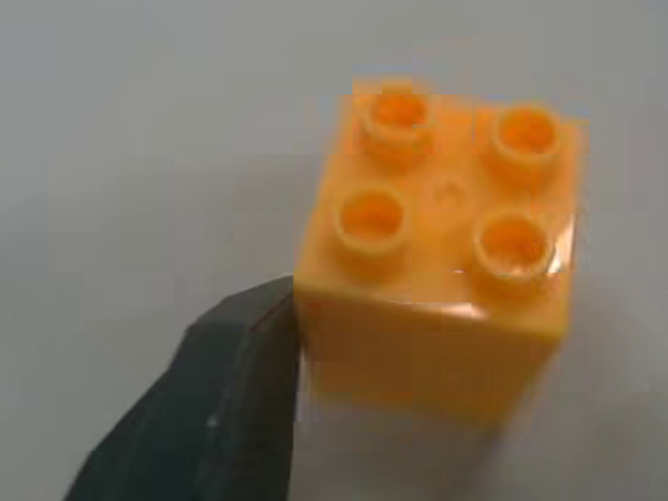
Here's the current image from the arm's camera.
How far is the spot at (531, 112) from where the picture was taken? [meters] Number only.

0.090

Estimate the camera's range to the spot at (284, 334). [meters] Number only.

0.091

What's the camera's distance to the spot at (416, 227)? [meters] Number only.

0.088

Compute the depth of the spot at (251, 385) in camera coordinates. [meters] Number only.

0.075

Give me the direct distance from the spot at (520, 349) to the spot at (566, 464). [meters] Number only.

0.023

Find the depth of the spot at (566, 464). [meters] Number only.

0.098

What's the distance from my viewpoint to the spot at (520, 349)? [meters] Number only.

0.086

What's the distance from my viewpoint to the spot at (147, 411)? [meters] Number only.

0.069

